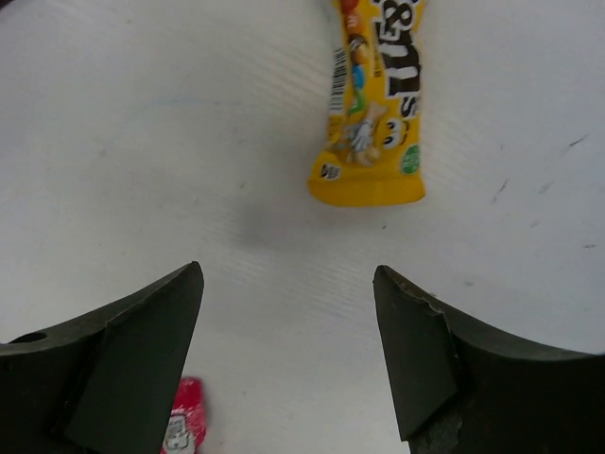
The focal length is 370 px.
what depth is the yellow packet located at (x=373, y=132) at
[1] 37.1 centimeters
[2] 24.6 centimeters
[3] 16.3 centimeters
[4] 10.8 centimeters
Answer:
[3] 16.3 centimeters
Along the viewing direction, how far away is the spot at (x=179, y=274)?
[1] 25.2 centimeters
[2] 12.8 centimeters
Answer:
[2] 12.8 centimeters
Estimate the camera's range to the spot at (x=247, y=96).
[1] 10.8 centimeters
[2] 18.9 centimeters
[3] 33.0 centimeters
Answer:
[2] 18.9 centimeters
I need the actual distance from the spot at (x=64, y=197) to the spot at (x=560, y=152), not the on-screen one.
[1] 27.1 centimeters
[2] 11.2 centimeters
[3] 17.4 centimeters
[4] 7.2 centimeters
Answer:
[1] 27.1 centimeters
